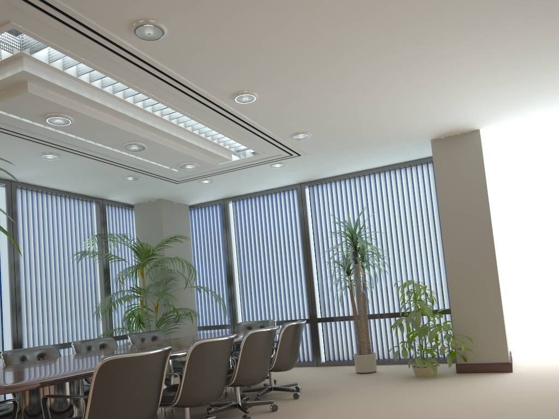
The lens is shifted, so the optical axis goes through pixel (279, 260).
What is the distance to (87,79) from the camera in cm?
399

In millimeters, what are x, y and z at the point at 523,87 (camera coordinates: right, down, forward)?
(2477, -1762, 4881)

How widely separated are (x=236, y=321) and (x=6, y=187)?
4086mm

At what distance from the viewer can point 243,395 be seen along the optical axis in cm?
563

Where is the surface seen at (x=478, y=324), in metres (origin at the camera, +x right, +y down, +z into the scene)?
(2.49, 0.80, 6.01)

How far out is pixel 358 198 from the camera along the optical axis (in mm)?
7735

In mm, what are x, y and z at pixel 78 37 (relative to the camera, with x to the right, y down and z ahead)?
(-1384, -1538, 3313)

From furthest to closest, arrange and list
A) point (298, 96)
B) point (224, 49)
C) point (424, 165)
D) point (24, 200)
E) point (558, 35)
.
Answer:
point (424, 165) > point (24, 200) > point (298, 96) > point (558, 35) > point (224, 49)

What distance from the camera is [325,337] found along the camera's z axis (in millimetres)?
7873

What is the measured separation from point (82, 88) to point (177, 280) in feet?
15.3

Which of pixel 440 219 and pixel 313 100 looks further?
pixel 440 219

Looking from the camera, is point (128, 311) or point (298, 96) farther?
point (128, 311)

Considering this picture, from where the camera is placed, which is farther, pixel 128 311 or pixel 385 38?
pixel 128 311

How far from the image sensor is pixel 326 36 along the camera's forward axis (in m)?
3.61

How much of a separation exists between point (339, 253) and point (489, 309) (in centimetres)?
258

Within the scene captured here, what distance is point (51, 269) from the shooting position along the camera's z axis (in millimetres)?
6996

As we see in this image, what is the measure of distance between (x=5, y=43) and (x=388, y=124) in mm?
3901

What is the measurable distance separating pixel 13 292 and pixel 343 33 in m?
5.26

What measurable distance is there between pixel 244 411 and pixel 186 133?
3.00 m

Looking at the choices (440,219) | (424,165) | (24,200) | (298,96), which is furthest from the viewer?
(424,165)

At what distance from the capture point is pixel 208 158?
588cm

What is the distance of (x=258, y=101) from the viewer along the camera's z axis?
15.3ft

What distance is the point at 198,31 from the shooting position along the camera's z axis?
3394mm
